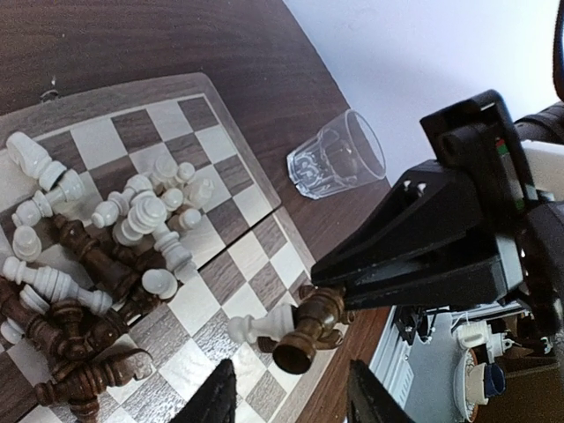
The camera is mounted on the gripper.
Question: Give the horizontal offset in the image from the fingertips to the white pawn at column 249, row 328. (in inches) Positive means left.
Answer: +0.7

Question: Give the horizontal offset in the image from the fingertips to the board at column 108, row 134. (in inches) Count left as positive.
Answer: +4.7

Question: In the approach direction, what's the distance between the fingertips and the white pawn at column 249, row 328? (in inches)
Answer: 0.9

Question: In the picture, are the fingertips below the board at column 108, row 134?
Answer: yes

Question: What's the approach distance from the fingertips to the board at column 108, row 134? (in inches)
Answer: 4.1

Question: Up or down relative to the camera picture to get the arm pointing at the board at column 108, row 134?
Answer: up

